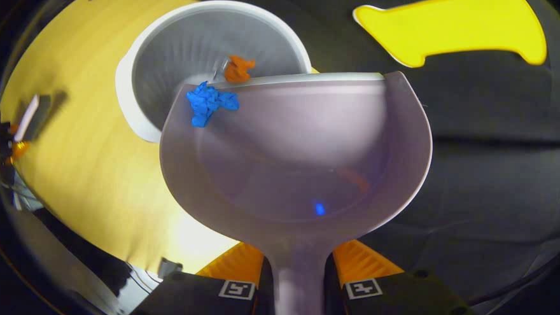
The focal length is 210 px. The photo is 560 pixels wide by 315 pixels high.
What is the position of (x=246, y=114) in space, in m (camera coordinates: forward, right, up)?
(0.174, -0.030, 0.042)

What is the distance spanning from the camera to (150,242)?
1.124ft

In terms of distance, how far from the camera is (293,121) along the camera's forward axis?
0.169m

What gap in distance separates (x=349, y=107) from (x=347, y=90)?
0.060 feet

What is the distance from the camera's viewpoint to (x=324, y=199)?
156mm

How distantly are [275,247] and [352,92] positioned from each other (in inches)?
5.88

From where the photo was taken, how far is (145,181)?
0.349 metres

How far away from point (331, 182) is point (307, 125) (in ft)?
0.189

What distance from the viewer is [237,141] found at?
177 mm

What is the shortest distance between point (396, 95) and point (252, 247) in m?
0.178

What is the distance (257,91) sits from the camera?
0.170m

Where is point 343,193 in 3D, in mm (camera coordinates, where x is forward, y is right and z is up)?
(156, 51, -33)

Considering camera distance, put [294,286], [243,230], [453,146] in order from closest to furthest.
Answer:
[294,286], [243,230], [453,146]

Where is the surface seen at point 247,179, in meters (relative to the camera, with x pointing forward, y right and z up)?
(0.171, -0.028, -0.021)

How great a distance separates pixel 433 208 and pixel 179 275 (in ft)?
2.097

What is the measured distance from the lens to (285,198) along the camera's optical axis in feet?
0.527

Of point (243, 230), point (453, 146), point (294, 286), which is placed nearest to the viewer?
point (294, 286)

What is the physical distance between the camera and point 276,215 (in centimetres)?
15.6

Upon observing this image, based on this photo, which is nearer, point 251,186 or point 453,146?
point 251,186

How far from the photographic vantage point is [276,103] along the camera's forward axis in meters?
0.169

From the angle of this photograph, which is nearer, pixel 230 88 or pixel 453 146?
pixel 230 88

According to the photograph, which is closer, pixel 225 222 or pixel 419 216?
pixel 225 222

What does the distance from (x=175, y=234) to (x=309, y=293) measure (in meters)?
0.398
